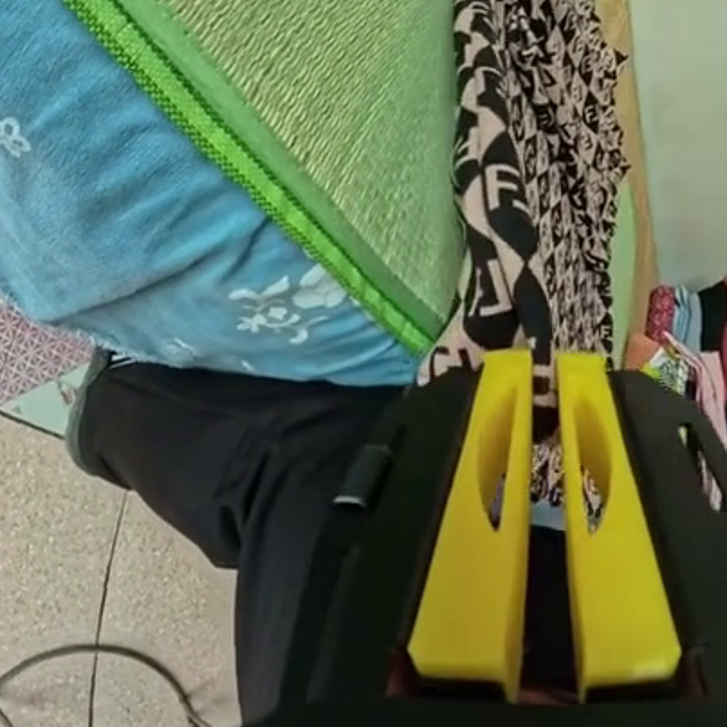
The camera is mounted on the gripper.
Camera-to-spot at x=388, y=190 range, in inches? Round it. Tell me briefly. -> Close to 12 inches.
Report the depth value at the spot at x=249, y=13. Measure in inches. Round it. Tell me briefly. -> About 8 inches from the camera.
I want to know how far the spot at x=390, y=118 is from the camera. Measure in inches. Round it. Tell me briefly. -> 12 inches.
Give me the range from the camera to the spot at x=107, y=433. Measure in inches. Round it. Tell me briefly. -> 24 inches or so.
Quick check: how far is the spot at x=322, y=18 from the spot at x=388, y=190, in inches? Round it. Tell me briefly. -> My estimate is 4 inches.
